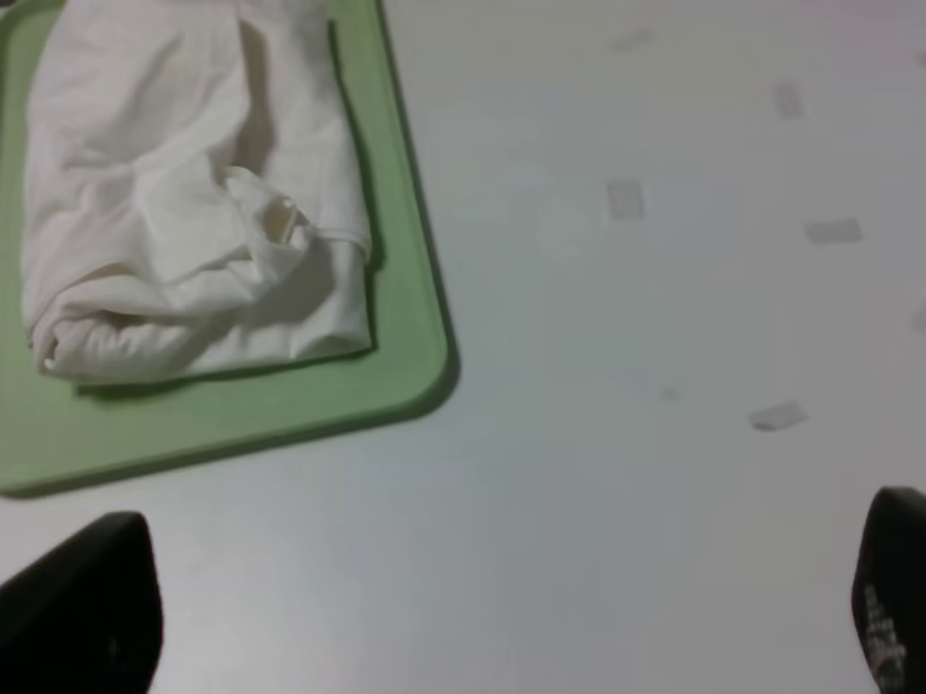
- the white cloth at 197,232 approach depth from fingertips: 34.1 cm
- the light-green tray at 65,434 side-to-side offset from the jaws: Left by 20.7 cm
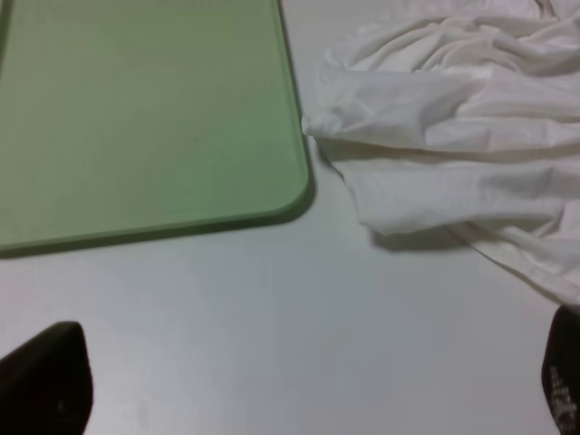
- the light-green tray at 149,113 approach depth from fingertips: 33.9 cm
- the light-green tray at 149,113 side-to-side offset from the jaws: Left by 11.7 cm
